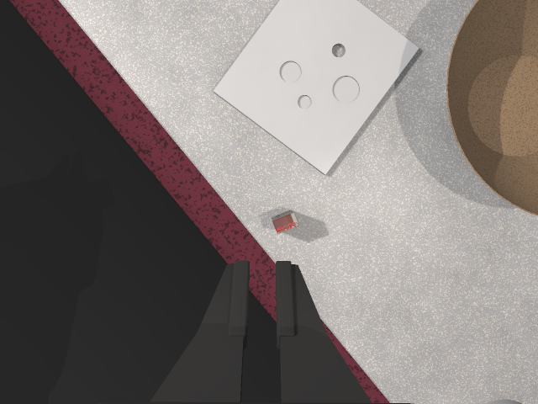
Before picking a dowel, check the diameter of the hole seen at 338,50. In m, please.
0.015
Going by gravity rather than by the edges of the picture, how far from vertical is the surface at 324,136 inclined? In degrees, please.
90
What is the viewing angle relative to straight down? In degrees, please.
3
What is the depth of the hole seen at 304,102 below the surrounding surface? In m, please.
0.004
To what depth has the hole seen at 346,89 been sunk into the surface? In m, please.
0.003
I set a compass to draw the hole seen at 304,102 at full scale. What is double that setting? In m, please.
0.016
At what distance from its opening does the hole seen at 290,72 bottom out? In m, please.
0.003
